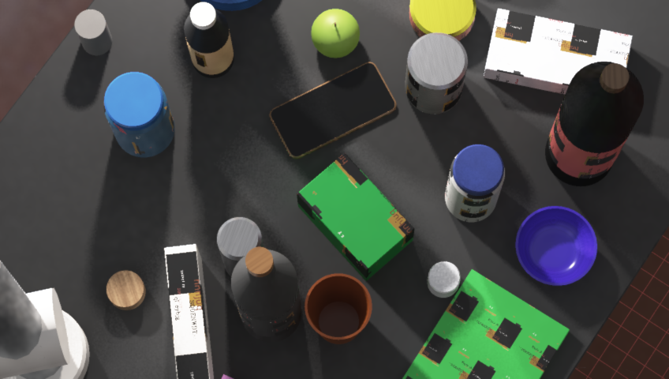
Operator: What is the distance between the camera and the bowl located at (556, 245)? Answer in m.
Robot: 2.20m
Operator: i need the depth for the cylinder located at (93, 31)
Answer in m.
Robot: 2.21m
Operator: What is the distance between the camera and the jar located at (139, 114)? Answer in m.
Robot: 2.12m
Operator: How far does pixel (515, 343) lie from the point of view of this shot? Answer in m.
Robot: 2.16m
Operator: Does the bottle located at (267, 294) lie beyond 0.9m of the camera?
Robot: Yes
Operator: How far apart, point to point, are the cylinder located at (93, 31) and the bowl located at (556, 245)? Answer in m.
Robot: 0.64m
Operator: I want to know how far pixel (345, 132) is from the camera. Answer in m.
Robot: 2.24m
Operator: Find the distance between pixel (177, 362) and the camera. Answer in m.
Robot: 2.09m
